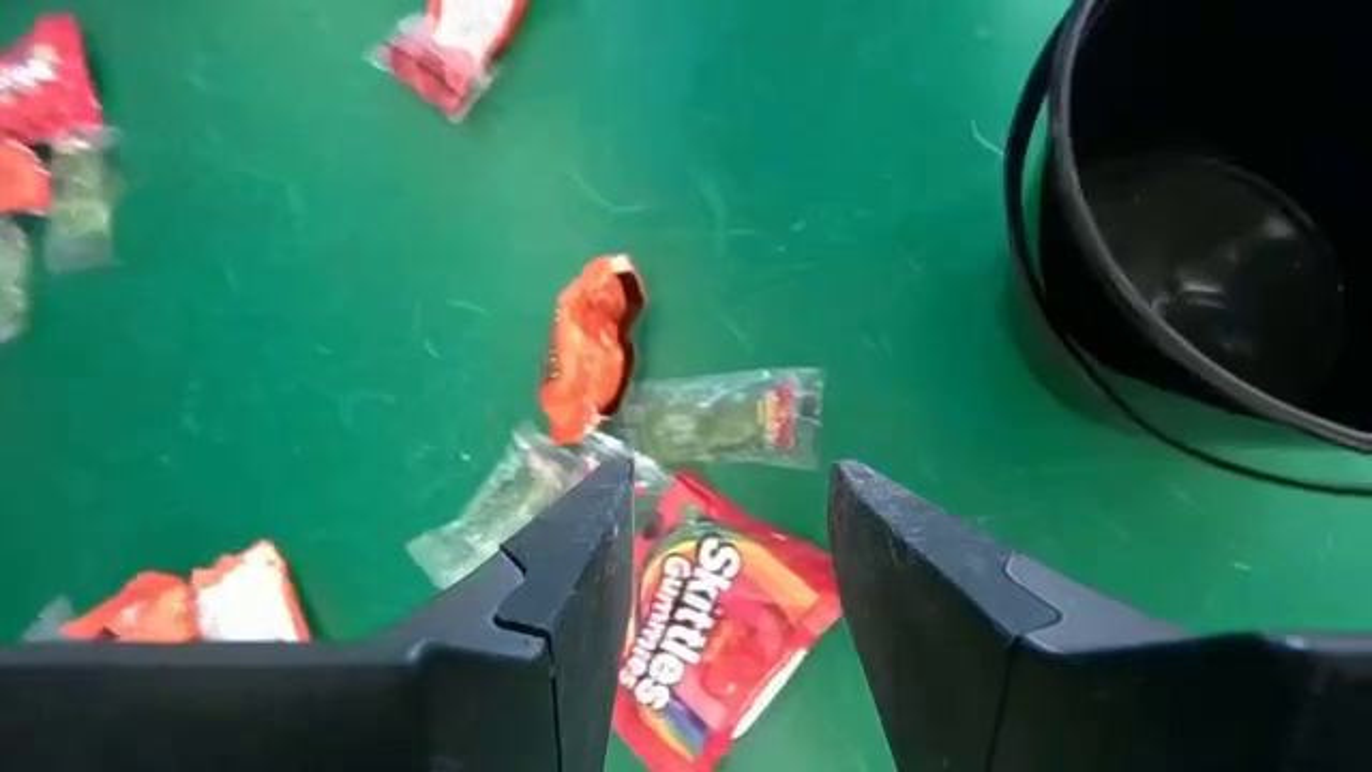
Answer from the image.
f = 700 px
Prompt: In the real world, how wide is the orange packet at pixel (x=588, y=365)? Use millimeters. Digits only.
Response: 32

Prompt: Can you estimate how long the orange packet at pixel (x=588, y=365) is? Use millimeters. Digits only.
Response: 74

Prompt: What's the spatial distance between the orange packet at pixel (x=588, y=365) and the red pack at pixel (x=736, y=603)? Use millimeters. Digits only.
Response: 102

